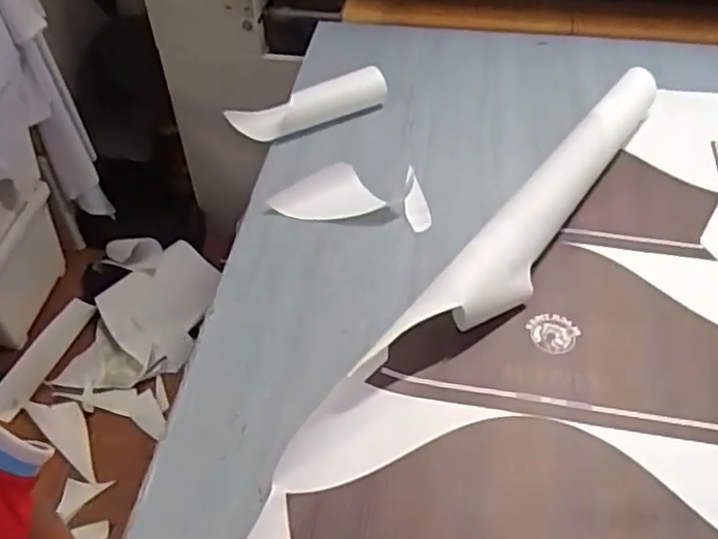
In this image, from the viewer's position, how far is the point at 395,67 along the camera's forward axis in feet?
4.830

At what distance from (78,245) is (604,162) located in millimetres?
1481

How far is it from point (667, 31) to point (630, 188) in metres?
0.621

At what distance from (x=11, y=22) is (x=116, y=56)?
396 millimetres

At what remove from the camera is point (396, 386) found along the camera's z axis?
85.4 centimetres

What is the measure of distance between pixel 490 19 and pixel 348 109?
582 mm

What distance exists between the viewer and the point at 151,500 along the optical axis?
0.878 m

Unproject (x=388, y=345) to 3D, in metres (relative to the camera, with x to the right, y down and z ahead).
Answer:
(0.036, 0.092, 0.816)

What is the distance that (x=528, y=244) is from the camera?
95.0cm

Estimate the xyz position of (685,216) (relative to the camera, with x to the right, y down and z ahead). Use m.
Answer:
(0.515, -0.084, 1.061)

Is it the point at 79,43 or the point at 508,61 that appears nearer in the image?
the point at 508,61

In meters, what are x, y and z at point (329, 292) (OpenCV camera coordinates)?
(-0.043, 0.034, 0.985)

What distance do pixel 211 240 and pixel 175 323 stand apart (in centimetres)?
31.8

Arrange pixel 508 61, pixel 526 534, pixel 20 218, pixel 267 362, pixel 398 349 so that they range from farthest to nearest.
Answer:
1. pixel 20 218
2. pixel 508 61
3. pixel 267 362
4. pixel 398 349
5. pixel 526 534

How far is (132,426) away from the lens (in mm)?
1604

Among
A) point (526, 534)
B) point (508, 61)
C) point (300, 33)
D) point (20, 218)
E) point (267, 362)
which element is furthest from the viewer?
point (20, 218)

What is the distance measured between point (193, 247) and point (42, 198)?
0.407 m

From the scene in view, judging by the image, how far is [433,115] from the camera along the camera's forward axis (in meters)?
1.458

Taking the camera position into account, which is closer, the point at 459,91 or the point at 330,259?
the point at 330,259

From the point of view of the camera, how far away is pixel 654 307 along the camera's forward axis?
3.139ft

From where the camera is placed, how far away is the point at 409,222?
1.054 metres

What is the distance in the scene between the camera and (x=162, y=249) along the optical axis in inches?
73.32

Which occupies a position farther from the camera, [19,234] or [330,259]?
[19,234]
